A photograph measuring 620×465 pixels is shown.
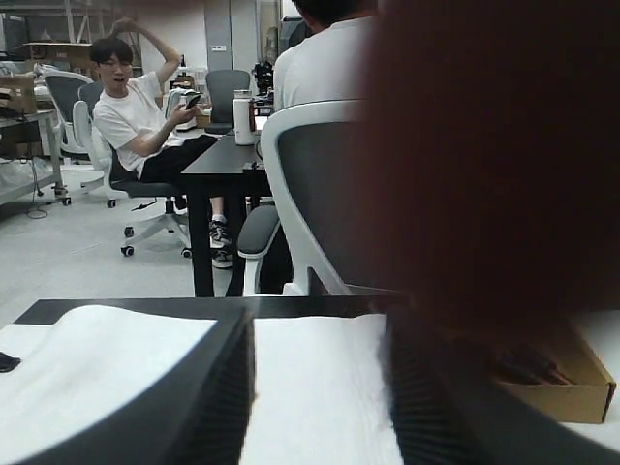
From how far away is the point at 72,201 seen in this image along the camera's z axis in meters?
3.704

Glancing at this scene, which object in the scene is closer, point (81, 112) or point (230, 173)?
point (230, 173)

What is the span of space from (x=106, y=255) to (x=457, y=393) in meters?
2.850

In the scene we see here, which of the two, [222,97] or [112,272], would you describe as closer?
[112,272]

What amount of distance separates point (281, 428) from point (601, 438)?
0.259 meters

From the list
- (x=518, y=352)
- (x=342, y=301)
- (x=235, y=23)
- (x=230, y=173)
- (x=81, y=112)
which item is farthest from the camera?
(x=235, y=23)

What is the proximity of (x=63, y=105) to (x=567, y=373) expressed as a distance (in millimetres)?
3827

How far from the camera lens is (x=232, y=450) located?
0.098 metres

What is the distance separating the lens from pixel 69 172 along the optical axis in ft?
14.219

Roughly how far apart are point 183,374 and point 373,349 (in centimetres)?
45.0

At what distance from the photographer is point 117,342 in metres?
0.517

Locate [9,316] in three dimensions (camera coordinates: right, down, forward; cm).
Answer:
(-127.1, 44.1, 203.6)

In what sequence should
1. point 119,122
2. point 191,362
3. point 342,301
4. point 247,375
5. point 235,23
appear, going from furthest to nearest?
point 235,23 → point 119,122 → point 342,301 → point 247,375 → point 191,362

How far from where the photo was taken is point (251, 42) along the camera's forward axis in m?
4.726

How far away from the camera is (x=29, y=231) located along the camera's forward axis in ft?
10.043

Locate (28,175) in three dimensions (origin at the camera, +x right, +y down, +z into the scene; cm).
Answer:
(-206.5, -26.3, 353.6)

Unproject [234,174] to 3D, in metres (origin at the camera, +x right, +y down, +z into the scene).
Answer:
(-0.213, -0.103, 1.336)

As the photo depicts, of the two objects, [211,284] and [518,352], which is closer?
[518,352]

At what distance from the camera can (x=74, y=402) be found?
0.430 m

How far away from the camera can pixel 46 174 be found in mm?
3800

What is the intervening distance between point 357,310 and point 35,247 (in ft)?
9.016

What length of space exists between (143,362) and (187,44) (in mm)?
5092

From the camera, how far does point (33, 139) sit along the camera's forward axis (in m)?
3.744
